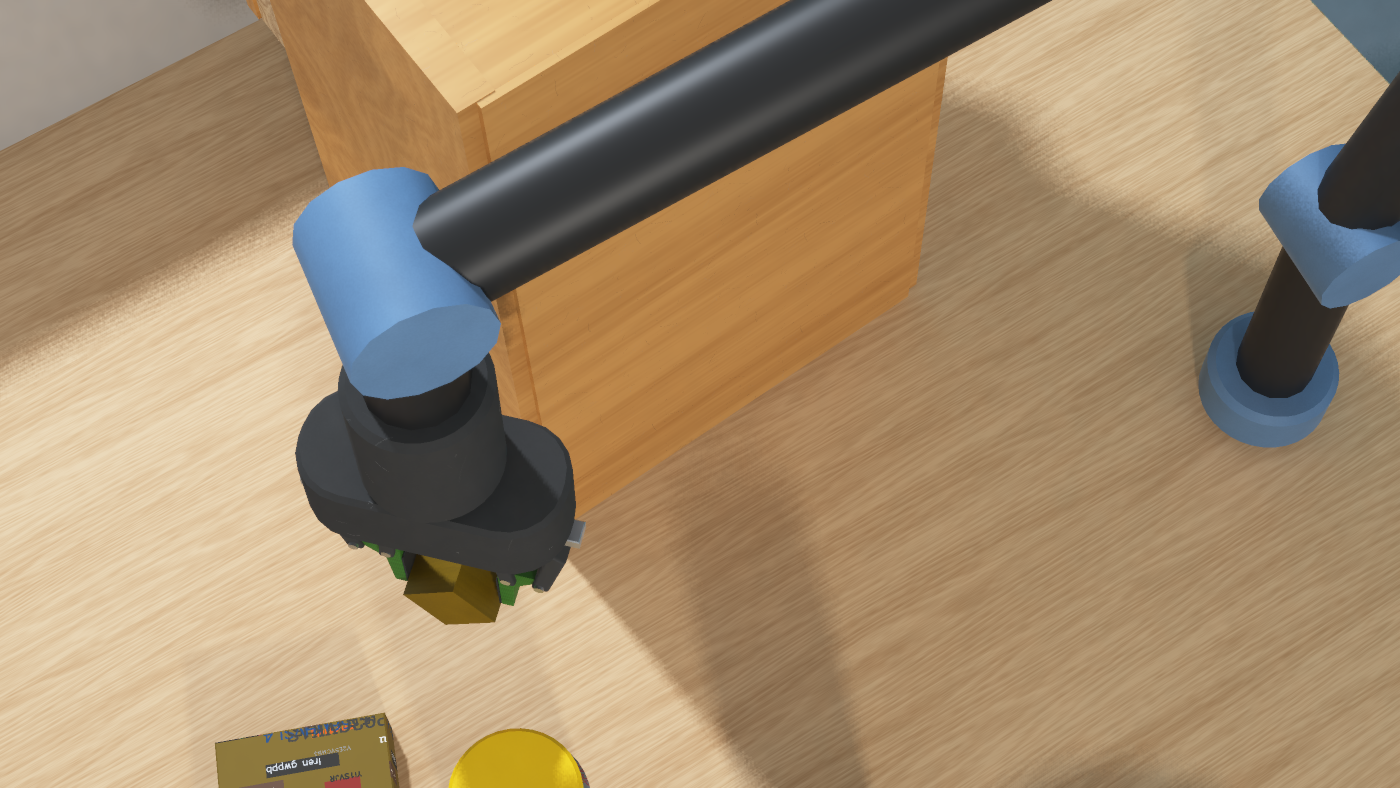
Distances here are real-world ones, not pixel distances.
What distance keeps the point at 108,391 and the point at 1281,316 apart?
2.139 ft

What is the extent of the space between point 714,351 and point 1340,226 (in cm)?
32.4

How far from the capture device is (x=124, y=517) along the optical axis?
1230mm

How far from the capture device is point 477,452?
841mm

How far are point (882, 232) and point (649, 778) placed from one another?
12.42 inches

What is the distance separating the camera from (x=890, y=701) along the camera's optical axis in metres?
1.174

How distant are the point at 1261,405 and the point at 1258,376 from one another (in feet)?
0.064

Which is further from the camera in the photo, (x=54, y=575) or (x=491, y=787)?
(x=54, y=575)

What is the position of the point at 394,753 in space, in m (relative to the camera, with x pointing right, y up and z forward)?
(-0.161, -0.189, 1.162)

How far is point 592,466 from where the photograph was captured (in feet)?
3.882

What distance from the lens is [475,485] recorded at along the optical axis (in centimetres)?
86.0

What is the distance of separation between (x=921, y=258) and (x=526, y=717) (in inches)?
14.02

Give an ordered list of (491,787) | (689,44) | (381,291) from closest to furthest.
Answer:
(381,291)
(689,44)
(491,787)

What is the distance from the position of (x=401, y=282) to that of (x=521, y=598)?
48.8 centimetres

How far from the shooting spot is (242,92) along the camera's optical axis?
1355 mm

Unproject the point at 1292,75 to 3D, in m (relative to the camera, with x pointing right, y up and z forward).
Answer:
(0.361, 0.194, 1.346)

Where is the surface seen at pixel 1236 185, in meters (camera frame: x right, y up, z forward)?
(0.319, 0.124, 1.312)

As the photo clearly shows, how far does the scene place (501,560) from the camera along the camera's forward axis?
894 mm

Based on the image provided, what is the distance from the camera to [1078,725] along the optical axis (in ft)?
3.825

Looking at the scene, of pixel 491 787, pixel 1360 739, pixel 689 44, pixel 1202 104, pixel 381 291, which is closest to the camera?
pixel 381 291

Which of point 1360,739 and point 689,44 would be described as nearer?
point 689,44

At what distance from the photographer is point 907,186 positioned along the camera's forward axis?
3.814ft
